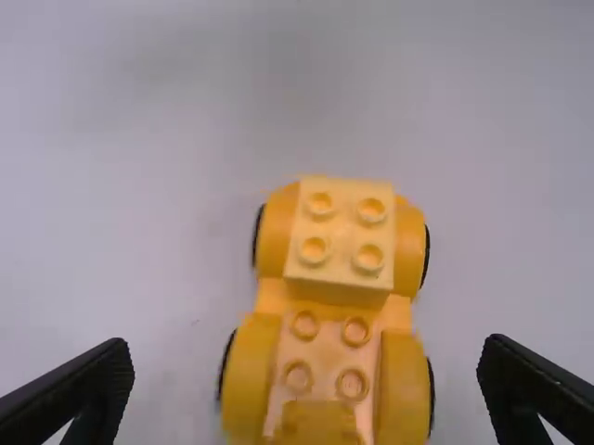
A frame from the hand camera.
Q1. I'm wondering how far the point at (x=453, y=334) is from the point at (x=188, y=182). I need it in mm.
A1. 137 mm

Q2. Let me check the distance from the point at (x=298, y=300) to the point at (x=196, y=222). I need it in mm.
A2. 72 mm

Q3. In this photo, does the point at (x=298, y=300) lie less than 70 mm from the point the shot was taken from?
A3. nope

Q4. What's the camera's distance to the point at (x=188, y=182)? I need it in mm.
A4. 178 mm

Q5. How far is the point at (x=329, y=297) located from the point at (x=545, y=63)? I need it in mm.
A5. 219 mm

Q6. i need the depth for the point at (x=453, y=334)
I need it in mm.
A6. 142 mm

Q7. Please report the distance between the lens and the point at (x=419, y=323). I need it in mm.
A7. 144 mm

